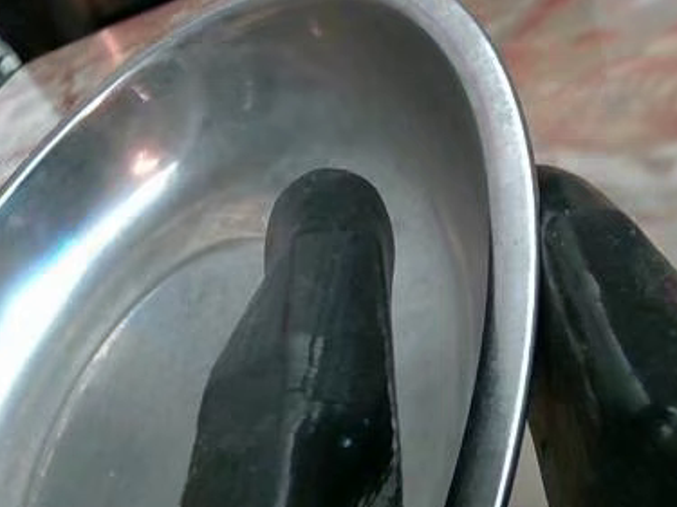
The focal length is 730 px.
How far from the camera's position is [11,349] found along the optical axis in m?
0.202

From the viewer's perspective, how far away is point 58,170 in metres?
0.203

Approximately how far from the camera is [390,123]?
0.458 ft

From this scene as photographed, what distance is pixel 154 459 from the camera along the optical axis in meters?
0.159

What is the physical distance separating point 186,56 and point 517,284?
13.5cm

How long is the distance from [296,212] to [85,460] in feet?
0.365

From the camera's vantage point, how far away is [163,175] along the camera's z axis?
0.197 metres

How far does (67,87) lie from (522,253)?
80.8 cm

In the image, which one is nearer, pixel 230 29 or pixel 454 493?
pixel 454 493

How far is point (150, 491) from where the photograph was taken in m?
0.154

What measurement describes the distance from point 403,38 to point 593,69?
252mm

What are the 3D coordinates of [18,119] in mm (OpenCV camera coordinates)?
(-341, -143, 788)

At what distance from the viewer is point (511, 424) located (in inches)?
2.56

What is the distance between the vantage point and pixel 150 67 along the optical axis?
0.620 feet

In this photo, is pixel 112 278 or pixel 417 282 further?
pixel 112 278

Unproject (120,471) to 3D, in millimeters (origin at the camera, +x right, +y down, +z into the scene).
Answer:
(-48, 48, 163)

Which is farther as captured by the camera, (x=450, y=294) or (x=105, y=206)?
(x=105, y=206)

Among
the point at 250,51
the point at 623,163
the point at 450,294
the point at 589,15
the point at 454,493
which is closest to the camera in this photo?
the point at 454,493

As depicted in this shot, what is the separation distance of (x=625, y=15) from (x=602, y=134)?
0.119 meters

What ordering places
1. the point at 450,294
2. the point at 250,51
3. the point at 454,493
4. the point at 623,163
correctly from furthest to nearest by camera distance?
the point at 623,163 > the point at 250,51 > the point at 450,294 > the point at 454,493

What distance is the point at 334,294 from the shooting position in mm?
71

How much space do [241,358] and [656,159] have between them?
0.790ft

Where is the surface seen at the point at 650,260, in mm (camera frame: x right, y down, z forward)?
(31, 1, 71)
